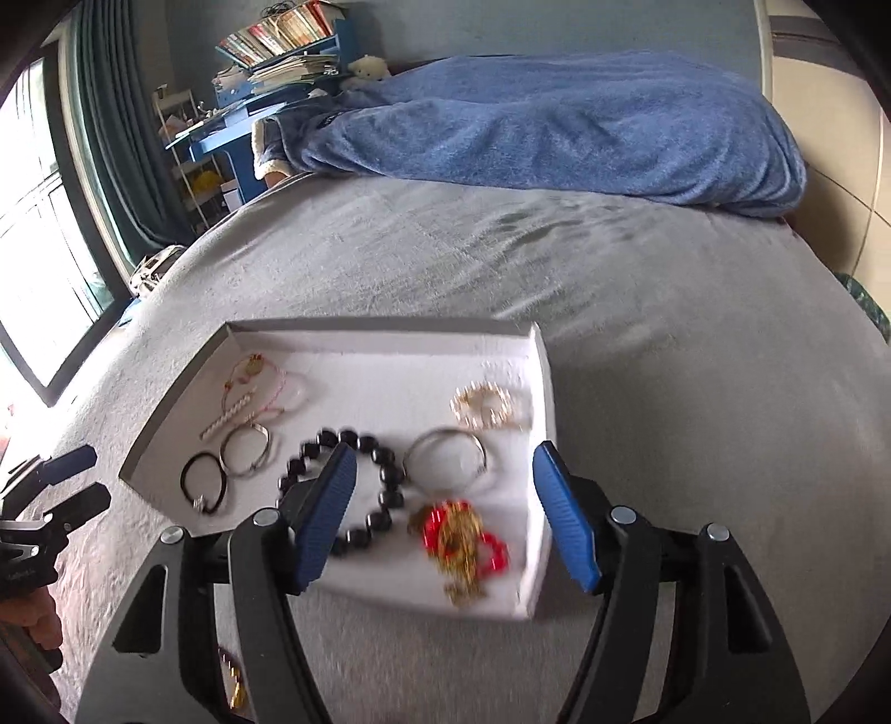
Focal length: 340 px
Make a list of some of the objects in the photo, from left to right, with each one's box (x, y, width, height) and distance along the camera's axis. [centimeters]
1. white cardboard box: [120, 318, 435, 301], 25.3 cm
2. blue desk: [167, 83, 153, 120], 98.4 cm
3. white cardboard box: [221, 180, 22, 32], 146.0 cm
4. blue blanket: [258, 52, 548, 165], 44.7 cm
5. black bead bracelet: [278, 428, 126, 129], 17.7 cm
6. red bead bracelet: [422, 501, 87, 78], 14.9 cm
7. gold bracelet: [450, 381, 65, 49], 22.7 cm

